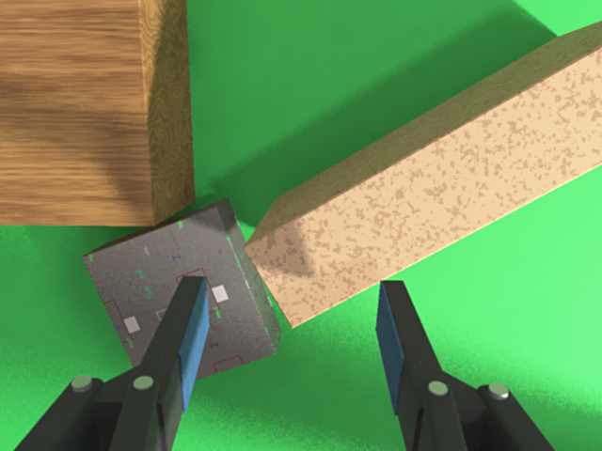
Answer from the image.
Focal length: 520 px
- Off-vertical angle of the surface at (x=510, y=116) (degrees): 90
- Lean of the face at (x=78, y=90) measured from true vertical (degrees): 90
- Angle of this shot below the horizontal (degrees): 78
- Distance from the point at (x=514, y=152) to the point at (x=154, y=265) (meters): 0.214
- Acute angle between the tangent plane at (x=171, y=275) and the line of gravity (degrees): 90
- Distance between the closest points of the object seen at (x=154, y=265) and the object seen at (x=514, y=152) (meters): 0.030
